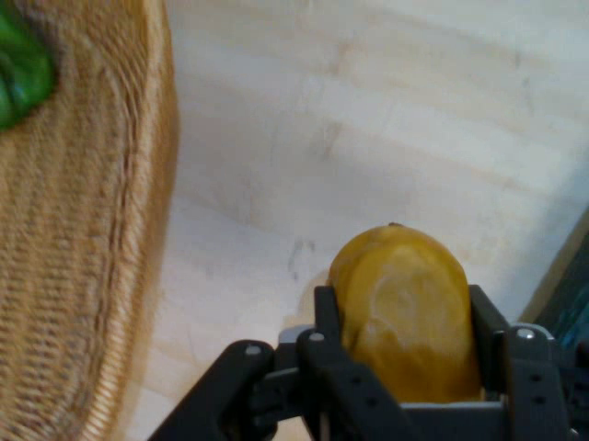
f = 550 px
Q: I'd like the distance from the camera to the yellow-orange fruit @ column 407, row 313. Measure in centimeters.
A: 16.1
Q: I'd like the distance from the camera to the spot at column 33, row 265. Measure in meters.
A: 0.302
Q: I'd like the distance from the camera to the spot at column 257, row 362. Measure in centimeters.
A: 13.1
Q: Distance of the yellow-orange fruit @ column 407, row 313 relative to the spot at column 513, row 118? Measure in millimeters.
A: 181
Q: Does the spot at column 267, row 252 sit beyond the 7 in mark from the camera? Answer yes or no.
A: yes
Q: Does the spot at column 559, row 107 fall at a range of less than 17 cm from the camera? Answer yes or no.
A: no
